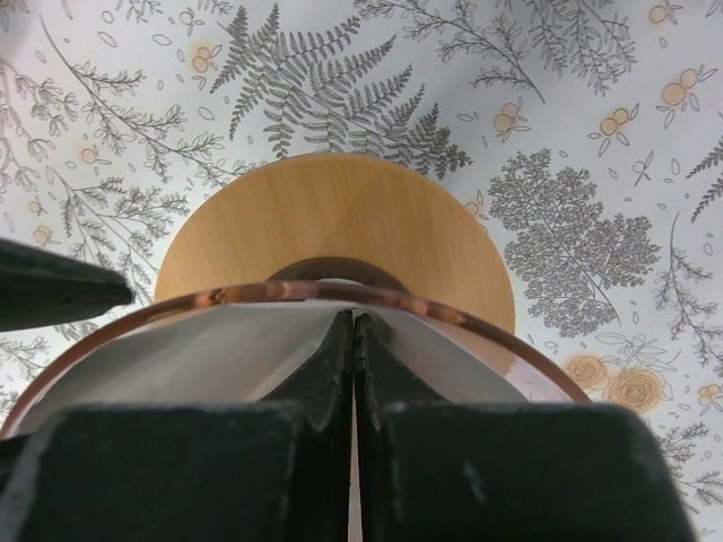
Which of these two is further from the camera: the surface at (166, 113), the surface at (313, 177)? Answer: The surface at (166, 113).
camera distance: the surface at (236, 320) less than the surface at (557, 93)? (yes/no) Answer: Yes.
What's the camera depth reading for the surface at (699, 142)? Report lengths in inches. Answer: About 10.0 inches.
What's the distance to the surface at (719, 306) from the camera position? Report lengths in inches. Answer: About 11.3 inches.
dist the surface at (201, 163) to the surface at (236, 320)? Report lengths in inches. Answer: About 6.8 inches.
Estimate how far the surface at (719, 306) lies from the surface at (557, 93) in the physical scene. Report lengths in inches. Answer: About 7.1 inches.
